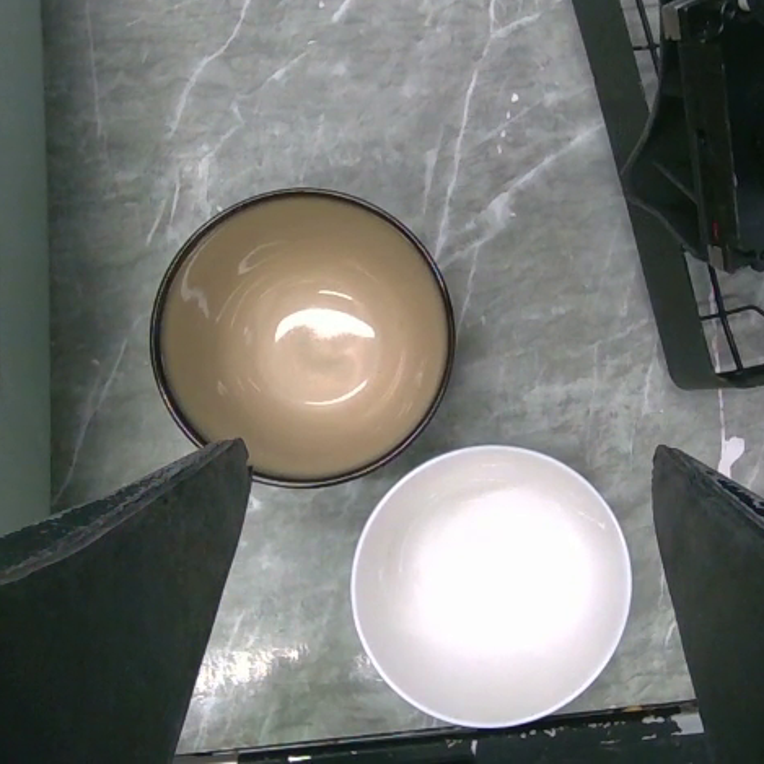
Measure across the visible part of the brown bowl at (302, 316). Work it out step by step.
Actual size ≈ 12.2 cm
Opposite edges: (168, 269), (436, 403)
Size in the image = sqrt((436 - 168)^2 + (403 - 269)^2) = 300 px
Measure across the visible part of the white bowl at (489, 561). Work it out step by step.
Actual size ≈ 11.8 cm
Opposite edges: (352, 587), (629, 587)
Size in the image = 629 - 352 = 277 px
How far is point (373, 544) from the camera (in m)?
0.300
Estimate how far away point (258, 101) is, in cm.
35.9
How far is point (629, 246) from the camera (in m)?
0.375
